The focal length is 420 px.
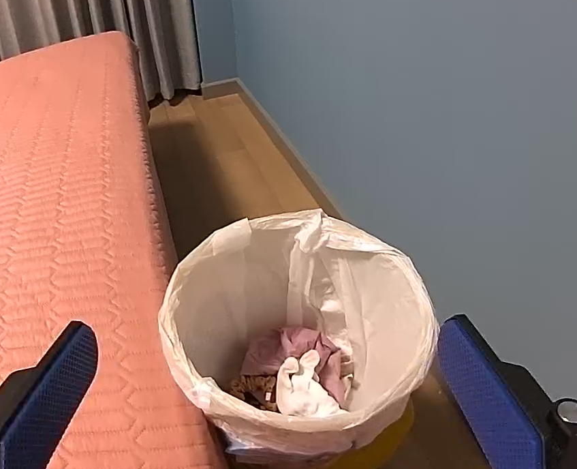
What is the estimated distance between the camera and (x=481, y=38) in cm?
51.5

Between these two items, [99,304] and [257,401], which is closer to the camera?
[99,304]

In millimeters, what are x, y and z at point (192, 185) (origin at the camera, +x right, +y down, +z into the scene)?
(-323, -163, 1394)

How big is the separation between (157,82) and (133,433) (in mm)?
1746

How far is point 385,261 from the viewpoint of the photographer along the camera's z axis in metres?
0.439

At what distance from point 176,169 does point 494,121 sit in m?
1.159

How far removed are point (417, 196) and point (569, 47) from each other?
45.6cm

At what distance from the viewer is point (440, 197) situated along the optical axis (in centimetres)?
74.5

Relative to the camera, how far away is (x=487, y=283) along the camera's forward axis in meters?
0.676

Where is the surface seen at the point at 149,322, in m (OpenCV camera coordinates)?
(-0.136, 0.088, 0.395)

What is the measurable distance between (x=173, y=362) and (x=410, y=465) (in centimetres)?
62.4

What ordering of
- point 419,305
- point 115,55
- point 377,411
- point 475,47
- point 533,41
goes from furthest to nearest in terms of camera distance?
point 115,55 > point 475,47 > point 533,41 > point 419,305 > point 377,411

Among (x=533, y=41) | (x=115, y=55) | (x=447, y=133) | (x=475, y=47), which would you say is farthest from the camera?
(x=115, y=55)

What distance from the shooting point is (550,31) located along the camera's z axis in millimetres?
402

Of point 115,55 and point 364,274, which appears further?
point 115,55

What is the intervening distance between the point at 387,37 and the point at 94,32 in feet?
4.224

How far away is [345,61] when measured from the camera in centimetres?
91.2

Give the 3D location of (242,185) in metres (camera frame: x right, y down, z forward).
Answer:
(-0.153, -0.163, 1.389)

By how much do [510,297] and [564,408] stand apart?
638mm

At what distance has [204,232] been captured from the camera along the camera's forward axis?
1229 millimetres

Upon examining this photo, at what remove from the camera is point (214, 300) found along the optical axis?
0.465 metres

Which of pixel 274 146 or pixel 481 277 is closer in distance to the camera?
pixel 481 277

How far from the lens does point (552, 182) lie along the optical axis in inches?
19.13
